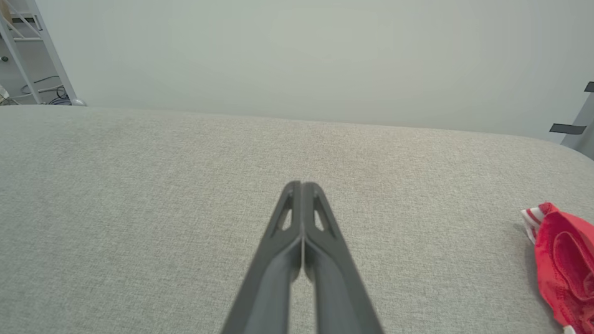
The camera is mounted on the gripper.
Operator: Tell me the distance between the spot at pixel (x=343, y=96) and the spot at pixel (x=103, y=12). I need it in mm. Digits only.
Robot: 552
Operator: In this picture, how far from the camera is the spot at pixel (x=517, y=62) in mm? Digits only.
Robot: 559
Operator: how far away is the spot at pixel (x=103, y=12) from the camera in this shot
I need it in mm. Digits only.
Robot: 642
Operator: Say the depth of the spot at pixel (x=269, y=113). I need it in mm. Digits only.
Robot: 720
